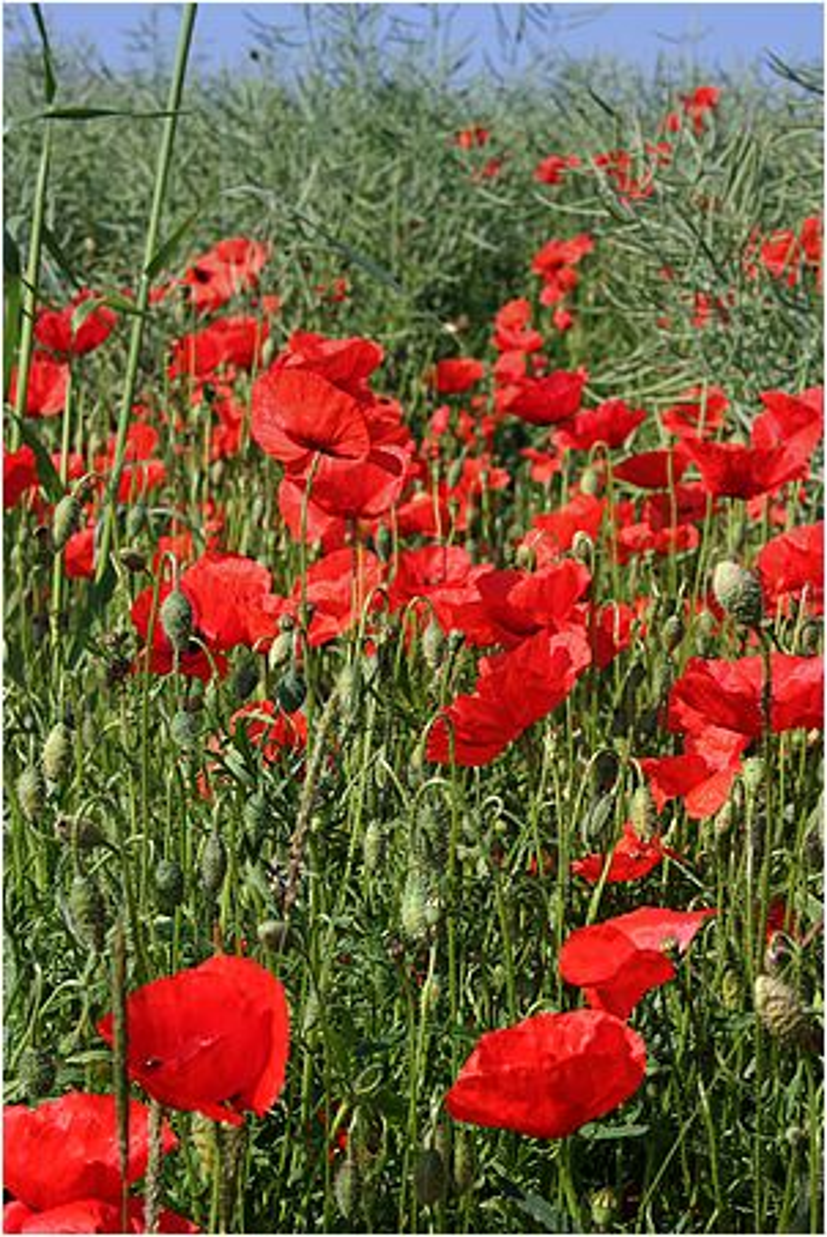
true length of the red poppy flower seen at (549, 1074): 0.068 metres
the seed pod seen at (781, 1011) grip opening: 0.015 metres
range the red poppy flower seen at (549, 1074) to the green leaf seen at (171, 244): 0.622 metres
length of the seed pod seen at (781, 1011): 0.028 metres
